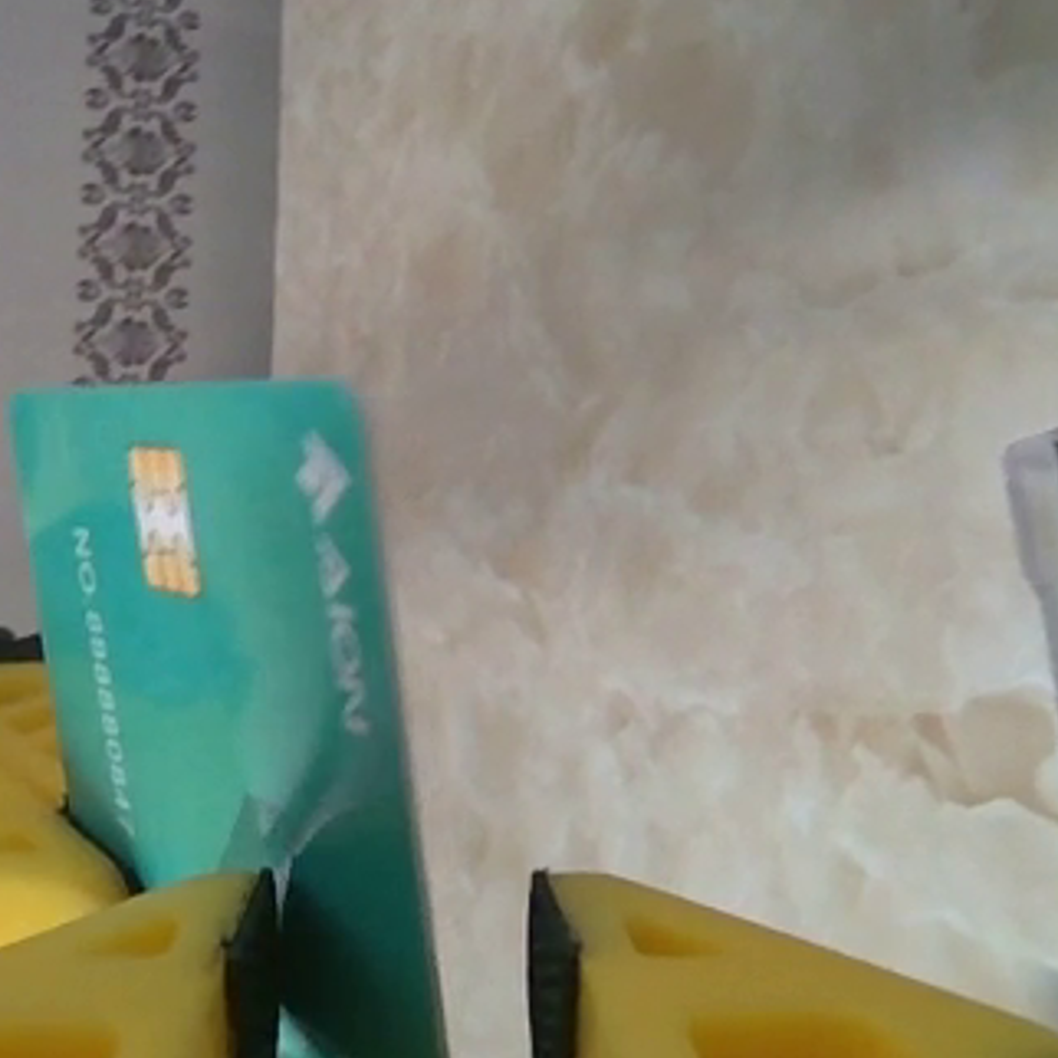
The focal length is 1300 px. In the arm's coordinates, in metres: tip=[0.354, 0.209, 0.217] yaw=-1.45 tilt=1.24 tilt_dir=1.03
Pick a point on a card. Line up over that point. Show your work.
Card: pixel (218, 599)
Spot straight below the gripper: (406, 936)
Error right in the image ≈ 0.000 m
Error up in the image ≈ 0.024 m
Image right, in the arm's axes = (cos(yaw), sin(yaw)) = (cos(-1.45), sin(-1.45)) = (0.121, -0.993)
Image up, in the arm's axes = (-sin(yaw), cos(yaw)) = (0.993, 0.121)
Move = error right × image right + error up × image up = 0.000 × (0.121, -0.993) + 0.024 × (0.993, 0.121) = (0.024, 0.003) m
Goal = tip + move = (0.354, 0.209) + (0.024, 0.003) = (0.378, 0.212) m
Distance to move = √(0.024² + 0.003²) = 0.024 m
Lined up before moving (within 0.02 m)? 0.024 ≥ 0.02, so no
